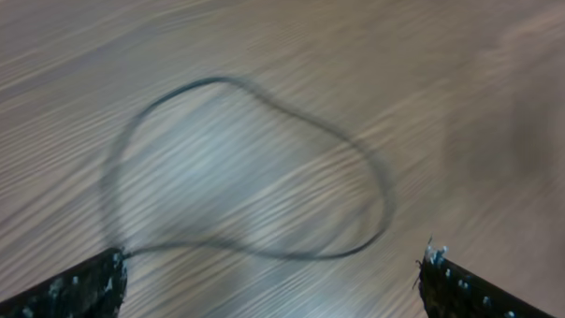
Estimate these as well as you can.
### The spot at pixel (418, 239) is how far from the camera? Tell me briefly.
Roughly 353 mm.

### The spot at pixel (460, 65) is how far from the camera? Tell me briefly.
Roughly 412 mm.

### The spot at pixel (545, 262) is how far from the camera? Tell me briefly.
Roughly 387 mm.

